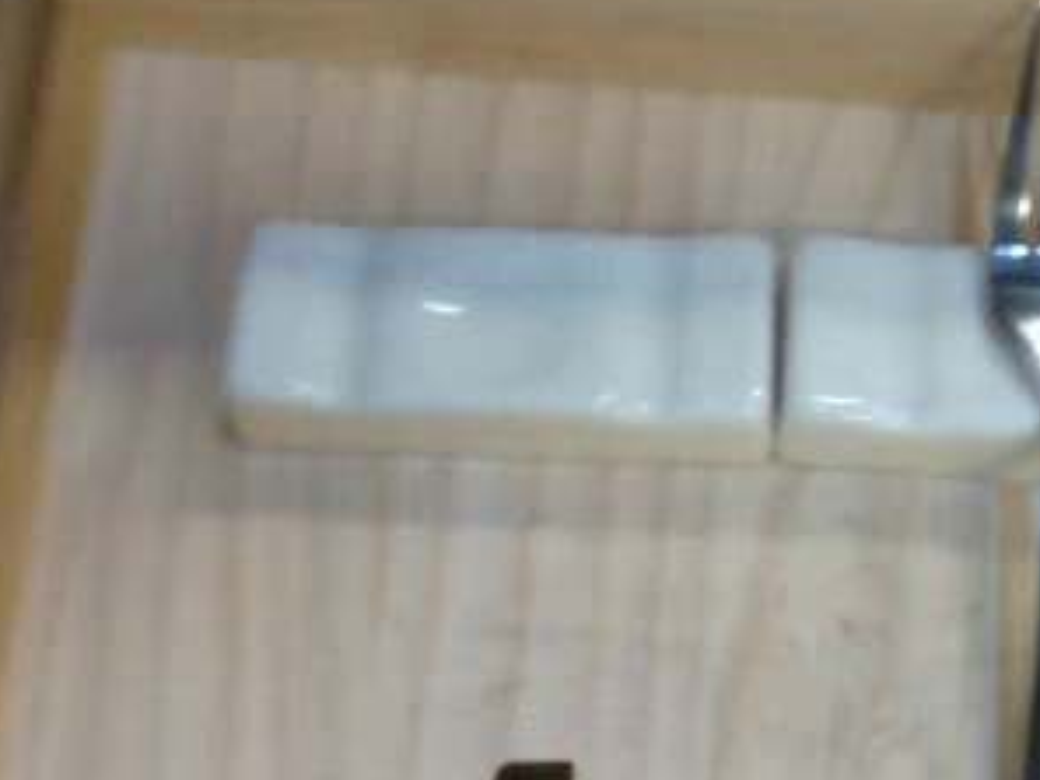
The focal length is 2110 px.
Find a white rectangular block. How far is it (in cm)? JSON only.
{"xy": [425, 344], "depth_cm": 40.2}
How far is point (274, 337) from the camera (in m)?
0.403
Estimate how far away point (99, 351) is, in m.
0.424
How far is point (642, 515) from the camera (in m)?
0.411
